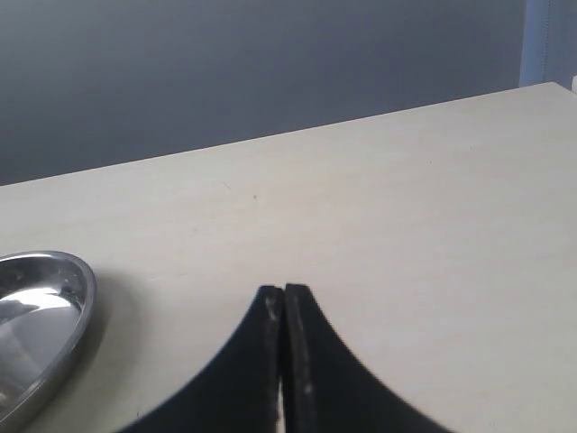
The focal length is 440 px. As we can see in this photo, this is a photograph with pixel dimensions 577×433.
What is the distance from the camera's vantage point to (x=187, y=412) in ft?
0.21

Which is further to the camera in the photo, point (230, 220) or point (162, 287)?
point (230, 220)

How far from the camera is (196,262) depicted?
427mm

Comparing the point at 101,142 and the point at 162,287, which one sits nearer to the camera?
the point at 162,287

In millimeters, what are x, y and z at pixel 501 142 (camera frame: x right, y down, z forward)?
(239, -63, 499)

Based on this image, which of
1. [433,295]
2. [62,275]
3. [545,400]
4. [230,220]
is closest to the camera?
[545,400]

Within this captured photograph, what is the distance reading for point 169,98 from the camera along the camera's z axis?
2.891ft

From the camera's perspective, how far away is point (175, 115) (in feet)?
2.96

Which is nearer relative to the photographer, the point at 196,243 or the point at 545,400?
the point at 545,400

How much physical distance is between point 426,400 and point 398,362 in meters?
0.03

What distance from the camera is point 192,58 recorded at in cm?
82.7

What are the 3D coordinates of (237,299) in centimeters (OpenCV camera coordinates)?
(-4.2, 8.4, 37.5)

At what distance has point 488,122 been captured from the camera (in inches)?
21.41

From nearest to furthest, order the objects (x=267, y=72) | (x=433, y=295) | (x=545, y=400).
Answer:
(x=545, y=400) < (x=433, y=295) < (x=267, y=72)

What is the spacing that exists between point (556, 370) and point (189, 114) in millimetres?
777

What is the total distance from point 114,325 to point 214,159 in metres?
0.28

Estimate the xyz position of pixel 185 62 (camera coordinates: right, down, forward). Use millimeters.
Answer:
(-190, -254, 832)

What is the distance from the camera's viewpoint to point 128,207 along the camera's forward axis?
54.2cm

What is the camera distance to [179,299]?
0.39m

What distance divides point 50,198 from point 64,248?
0.15 meters

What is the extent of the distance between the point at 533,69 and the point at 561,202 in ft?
1.78

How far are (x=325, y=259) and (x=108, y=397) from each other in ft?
0.65

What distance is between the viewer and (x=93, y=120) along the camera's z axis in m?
0.90
